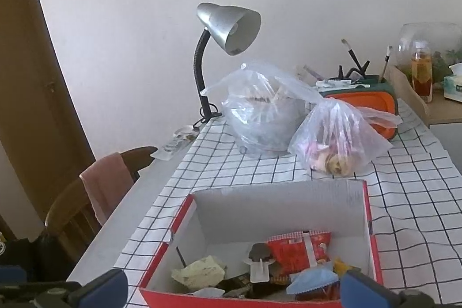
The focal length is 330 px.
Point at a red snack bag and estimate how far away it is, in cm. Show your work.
Position in the image: (290, 249)
Endpoints: (273, 256), (328, 246)
Apparent size = √((328 - 273)² + (256 - 246)²) = 56 px
Real size ≈ 8.2 cm
Distance from the camera = focal length × real size / apparent size = 330 × 8.2 / 56 = 48.3 cm
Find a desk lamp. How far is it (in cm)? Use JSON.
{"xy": [233, 27], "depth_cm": 73.2}
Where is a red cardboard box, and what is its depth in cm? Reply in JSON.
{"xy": [219, 222], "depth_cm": 54.8}
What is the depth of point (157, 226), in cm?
66.0
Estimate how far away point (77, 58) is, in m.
1.128
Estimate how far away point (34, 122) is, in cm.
214.8
